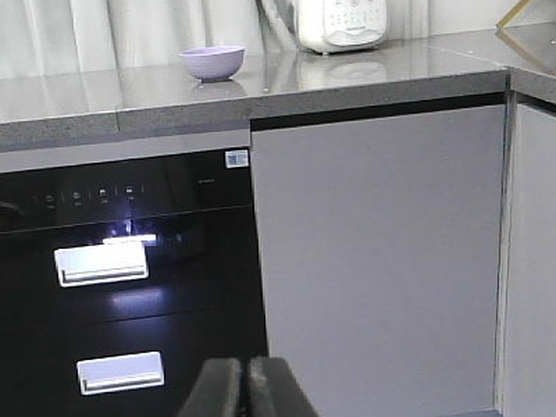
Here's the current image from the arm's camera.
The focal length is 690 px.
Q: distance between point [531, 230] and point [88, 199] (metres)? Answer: I get 0.78 m.
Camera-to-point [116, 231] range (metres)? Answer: Approximately 1.26 m.
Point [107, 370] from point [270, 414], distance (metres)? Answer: Somewhere around 1.33 m.
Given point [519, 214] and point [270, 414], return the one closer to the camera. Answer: Point [270, 414] sits closer.
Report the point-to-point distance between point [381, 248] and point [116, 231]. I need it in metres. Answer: It comes to 0.50 m.
